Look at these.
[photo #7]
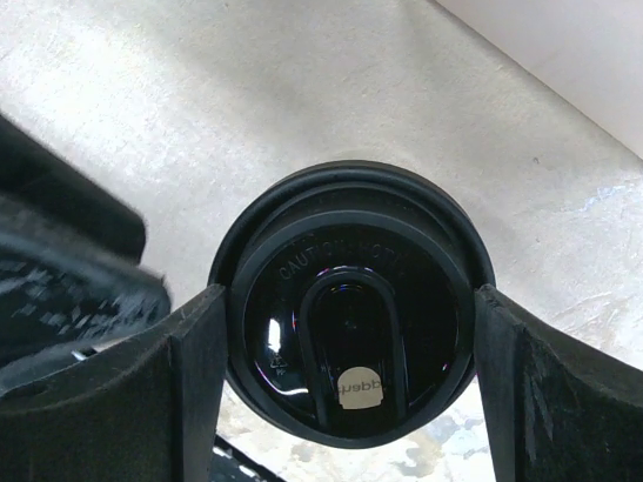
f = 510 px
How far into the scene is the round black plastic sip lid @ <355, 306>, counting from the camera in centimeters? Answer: 14.1
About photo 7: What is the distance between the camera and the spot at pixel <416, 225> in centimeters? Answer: 13.6
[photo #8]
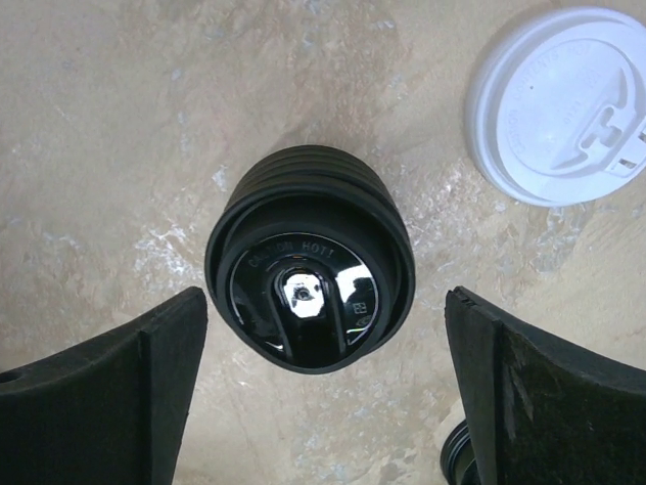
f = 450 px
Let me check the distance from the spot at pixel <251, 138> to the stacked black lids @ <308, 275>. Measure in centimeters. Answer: 8.8
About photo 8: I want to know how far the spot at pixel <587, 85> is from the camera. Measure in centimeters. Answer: 19.4
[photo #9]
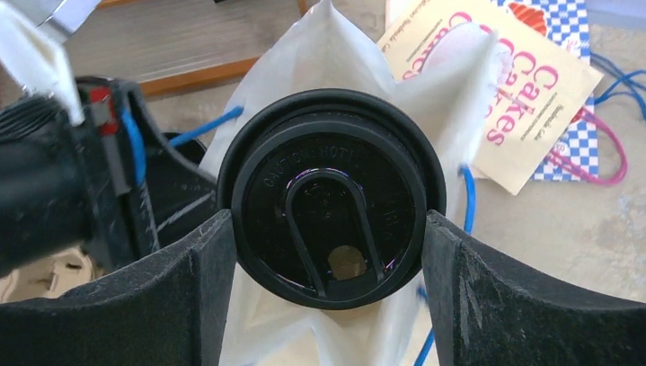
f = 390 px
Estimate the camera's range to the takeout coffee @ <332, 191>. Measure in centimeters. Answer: 13.9
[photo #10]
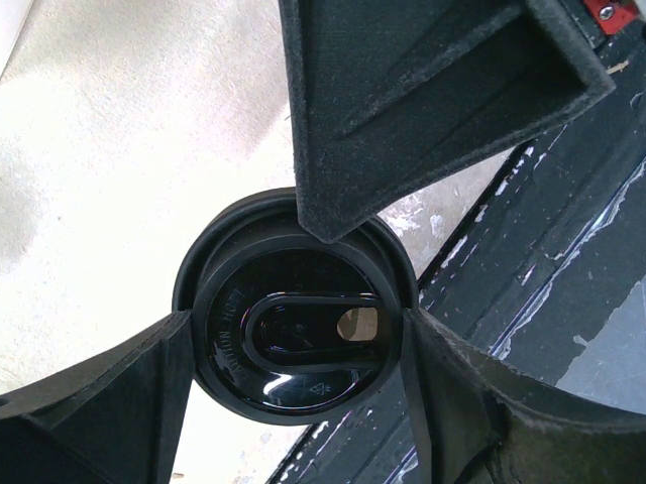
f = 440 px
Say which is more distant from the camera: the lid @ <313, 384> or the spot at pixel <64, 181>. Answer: spot at pixel <64, 181>
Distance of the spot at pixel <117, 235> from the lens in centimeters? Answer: 23.5
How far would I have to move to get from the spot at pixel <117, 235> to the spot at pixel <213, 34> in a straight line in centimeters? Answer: 11.7
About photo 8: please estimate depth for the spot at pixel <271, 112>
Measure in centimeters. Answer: 21.3
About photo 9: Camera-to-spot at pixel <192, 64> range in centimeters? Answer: 57.1
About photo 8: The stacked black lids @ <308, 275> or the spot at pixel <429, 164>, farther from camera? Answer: spot at pixel <429, 164>
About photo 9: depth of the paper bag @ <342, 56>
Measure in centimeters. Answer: 22.3
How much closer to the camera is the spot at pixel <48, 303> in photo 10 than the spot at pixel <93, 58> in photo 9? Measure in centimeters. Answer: 34.7
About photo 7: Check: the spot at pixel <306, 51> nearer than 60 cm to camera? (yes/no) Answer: yes
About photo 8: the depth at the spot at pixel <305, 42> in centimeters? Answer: 20.2
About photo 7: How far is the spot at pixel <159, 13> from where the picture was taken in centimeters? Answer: 22.5
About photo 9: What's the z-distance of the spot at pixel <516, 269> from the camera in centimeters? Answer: 8.8
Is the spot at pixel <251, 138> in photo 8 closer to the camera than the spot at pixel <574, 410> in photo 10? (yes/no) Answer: no
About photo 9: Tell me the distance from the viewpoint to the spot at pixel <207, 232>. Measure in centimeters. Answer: 11.9
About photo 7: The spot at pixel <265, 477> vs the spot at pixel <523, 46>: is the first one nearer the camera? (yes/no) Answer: no
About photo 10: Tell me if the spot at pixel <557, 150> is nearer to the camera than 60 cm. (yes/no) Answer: yes
